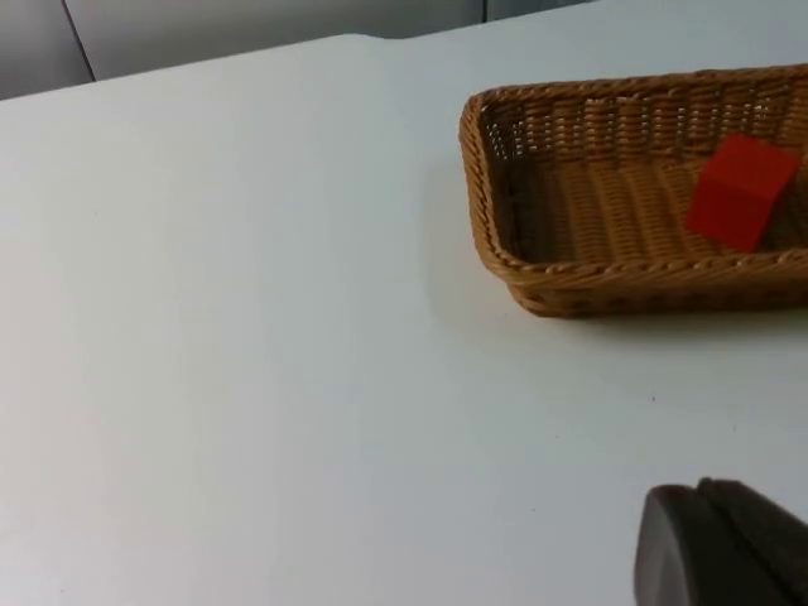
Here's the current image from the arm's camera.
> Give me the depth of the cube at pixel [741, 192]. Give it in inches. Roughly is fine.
20 inches
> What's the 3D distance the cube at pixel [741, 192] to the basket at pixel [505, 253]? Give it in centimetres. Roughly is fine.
17 centimetres
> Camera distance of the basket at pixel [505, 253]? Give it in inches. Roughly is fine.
19 inches
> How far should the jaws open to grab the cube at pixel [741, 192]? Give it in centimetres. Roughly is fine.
5 centimetres
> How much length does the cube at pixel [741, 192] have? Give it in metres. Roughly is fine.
0.07 metres
